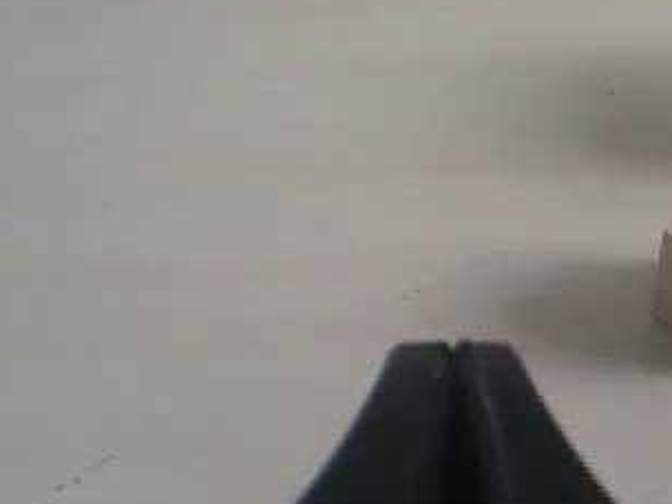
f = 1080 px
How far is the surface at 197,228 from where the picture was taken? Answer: 421 mm
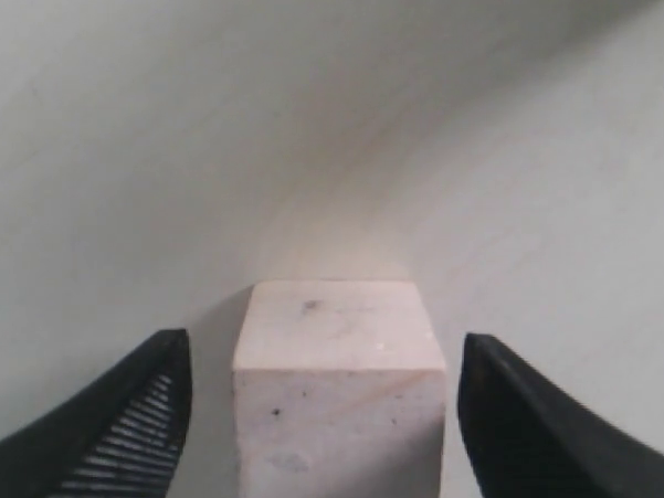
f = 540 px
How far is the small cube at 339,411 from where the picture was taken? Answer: 104 mm
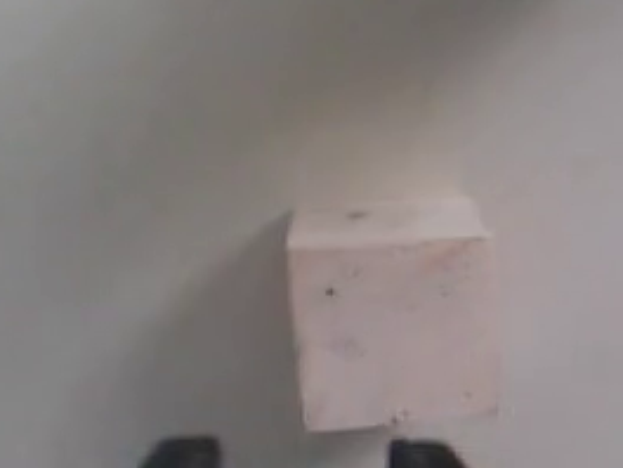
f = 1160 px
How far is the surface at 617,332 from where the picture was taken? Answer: 269 mm
